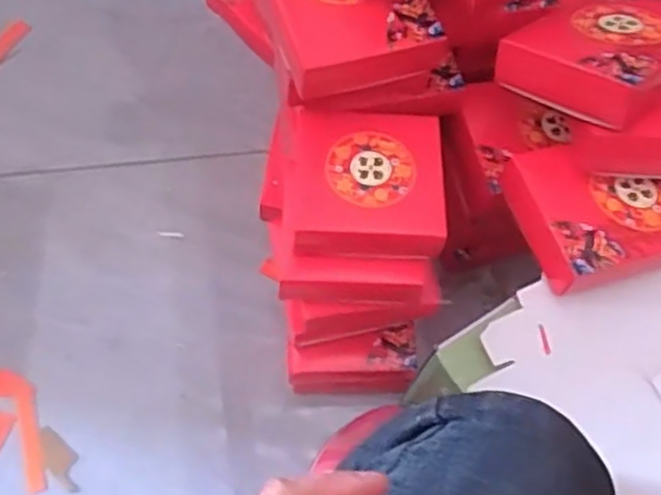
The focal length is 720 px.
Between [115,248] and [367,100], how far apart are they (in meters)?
0.360

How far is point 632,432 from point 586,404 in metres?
0.045

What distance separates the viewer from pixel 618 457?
1.989 ft

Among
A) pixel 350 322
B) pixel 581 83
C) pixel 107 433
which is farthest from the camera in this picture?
pixel 107 433

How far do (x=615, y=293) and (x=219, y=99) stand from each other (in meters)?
0.560

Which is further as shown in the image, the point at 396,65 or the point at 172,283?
the point at 172,283

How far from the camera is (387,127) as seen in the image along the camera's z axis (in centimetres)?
66.8

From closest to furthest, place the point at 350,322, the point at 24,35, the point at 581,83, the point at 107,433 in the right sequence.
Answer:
the point at 581,83, the point at 350,322, the point at 107,433, the point at 24,35

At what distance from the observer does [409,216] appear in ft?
2.095

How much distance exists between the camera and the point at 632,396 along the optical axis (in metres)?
0.617

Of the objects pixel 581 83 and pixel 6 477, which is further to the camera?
pixel 6 477

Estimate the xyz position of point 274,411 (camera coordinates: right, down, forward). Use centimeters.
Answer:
(-6.1, 17.9, 79.6)

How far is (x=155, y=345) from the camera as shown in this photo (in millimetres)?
819

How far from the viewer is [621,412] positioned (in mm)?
613

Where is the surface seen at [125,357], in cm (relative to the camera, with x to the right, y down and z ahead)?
(-22.5, 12.1, 80.9)

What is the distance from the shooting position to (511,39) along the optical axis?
2.072ft

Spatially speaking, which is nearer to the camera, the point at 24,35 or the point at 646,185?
the point at 646,185

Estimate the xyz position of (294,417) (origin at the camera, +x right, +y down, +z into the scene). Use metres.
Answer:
(-0.039, 0.186, 0.794)

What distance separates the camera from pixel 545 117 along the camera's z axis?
72.5cm

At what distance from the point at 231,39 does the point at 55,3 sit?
0.275 meters

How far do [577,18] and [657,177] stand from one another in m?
0.164

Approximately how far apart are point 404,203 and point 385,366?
0.189 m

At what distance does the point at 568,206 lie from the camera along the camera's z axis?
626mm
